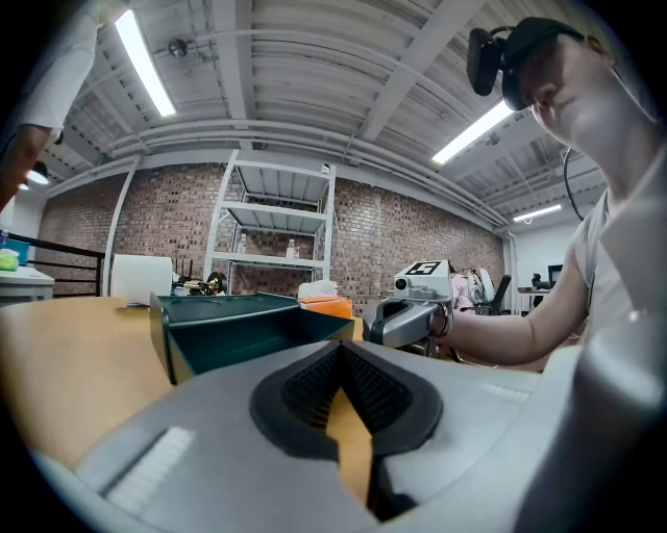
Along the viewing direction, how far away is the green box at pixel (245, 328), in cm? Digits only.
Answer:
25.4
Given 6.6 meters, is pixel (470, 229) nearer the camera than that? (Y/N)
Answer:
Y
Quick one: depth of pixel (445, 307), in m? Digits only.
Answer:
0.181
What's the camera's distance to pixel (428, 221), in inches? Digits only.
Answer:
99.0
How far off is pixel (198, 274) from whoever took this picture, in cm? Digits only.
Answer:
141.7
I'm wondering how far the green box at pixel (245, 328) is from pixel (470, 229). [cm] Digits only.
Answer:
436.2
